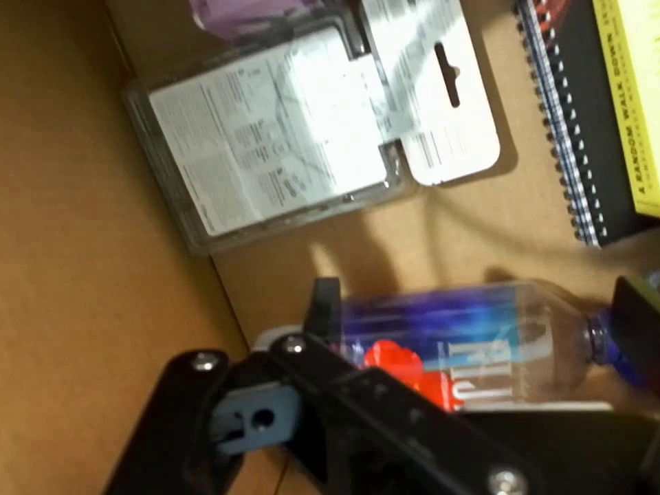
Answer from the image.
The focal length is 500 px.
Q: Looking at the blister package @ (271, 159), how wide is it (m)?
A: roughly 0.120 m
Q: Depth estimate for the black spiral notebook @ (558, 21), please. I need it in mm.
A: roughly 250 mm
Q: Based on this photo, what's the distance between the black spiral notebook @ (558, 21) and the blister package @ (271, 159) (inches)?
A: roughly 6.3 in
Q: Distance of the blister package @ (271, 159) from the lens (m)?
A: roughly 0.266 m
